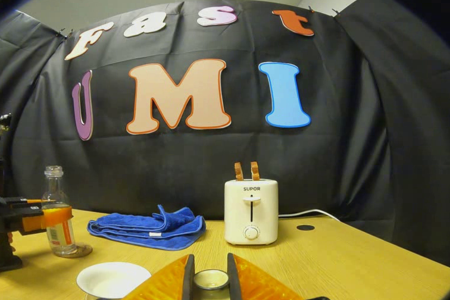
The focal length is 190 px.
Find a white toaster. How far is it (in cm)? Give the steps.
Location: (250, 201)
Edges: (224, 211), (277, 211)
Apparent size = 277 - 224 = 53 px
True size ≈ 12.3 cm
Distance from the camera = focal length × true size / apparent size = 190 × 12.3 / 53 = 44.1 cm
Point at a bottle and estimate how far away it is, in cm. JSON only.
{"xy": [55, 200], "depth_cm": 27.7}
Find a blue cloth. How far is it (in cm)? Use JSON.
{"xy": [166, 231], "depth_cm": 49.8}
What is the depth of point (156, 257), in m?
0.357
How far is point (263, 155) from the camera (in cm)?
64.3
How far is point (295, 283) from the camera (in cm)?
23.0
